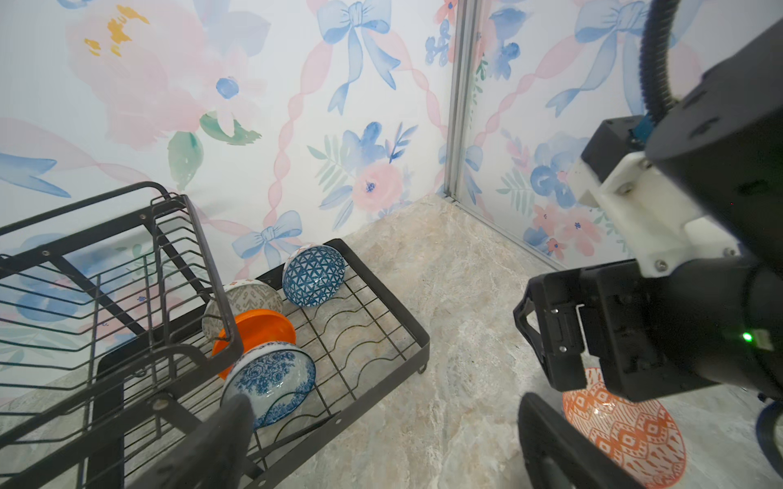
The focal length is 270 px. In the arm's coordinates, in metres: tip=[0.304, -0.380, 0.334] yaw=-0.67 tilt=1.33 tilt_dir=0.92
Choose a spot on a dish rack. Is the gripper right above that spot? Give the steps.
Dish rack: pixel (388, 296)
Going straight down, the gripper lands: below the image
Offset right in the image ≈ -0.009 m
Offset up in the image ≈ 0.269 m
Image right, in the arm's axes = (cos(yaw), sin(yaw)) = (cos(-0.67), sin(-0.67)) = (0.784, -0.621)
Image up, in the arm's axes = (-sin(yaw), cos(yaw)) = (0.621, 0.784)
Move = offset right · image right + offset up · image up = -0.009 · (0.784, -0.621) + 0.269 · (0.621, 0.784) = (0.160, 0.216) m
Target = tip + move = (0.304, -0.380) + (0.160, 0.216) = (0.464, -0.164) m
Distance to move = √(0.160² + 0.216²) = 0.269 m
Lined up (within 0.02 m)? 0.269 ≥ 0.02, so no
